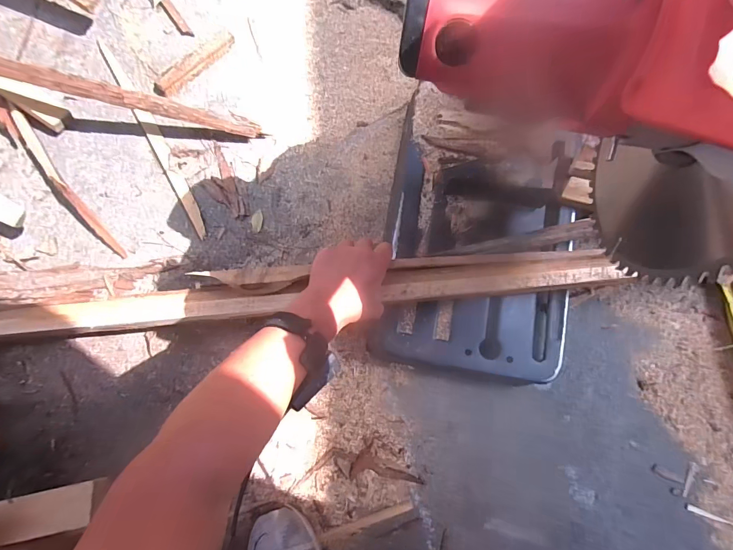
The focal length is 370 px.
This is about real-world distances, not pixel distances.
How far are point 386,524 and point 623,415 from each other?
0.387 meters

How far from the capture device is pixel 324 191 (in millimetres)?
605

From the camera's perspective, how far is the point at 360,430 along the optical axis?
543 millimetres

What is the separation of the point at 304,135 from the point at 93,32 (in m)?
0.393

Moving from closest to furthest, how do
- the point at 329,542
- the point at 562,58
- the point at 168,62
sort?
the point at 562,58 → the point at 329,542 → the point at 168,62

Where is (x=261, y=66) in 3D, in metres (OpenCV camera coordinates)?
(-0.180, -0.356, 0.632)

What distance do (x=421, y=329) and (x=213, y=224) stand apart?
36.1cm

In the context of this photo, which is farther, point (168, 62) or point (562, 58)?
point (168, 62)

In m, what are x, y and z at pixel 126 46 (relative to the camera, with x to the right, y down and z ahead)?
(-0.403, -0.383, 0.619)

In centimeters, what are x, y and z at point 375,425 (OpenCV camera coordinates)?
(1.3, 22.2, 54.6)

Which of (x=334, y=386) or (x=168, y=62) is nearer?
(x=334, y=386)

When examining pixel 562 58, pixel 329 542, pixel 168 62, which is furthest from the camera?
pixel 168 62

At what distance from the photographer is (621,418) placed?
1.822ft

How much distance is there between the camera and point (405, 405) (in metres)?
0.552

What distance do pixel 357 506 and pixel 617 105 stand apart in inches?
21.84

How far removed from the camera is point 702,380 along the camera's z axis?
0.552 meters

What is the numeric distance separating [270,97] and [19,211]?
405 mm

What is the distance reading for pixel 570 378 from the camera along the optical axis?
22.50 inches

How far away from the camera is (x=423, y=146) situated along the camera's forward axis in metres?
0.543

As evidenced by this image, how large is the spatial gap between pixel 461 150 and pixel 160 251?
480 millimetres

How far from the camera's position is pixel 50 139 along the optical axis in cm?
56.4

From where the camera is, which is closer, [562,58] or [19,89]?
[562,58]

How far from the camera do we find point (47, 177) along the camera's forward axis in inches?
21.64
